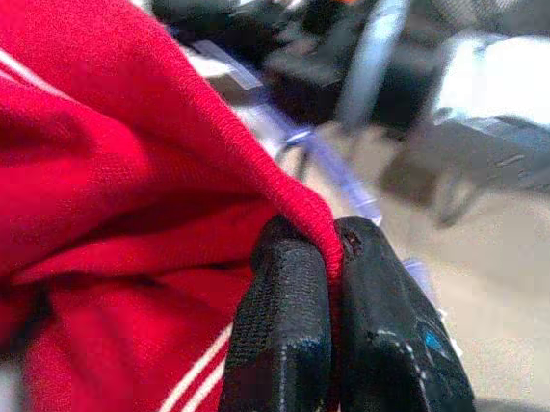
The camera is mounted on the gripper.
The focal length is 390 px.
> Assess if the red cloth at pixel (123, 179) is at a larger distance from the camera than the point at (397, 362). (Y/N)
Y
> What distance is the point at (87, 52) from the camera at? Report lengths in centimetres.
9.7
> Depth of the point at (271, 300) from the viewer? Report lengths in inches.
2.4
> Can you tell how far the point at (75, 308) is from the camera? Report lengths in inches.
5.8
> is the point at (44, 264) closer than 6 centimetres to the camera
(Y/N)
N
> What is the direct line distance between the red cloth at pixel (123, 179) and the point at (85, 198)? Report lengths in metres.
0.014
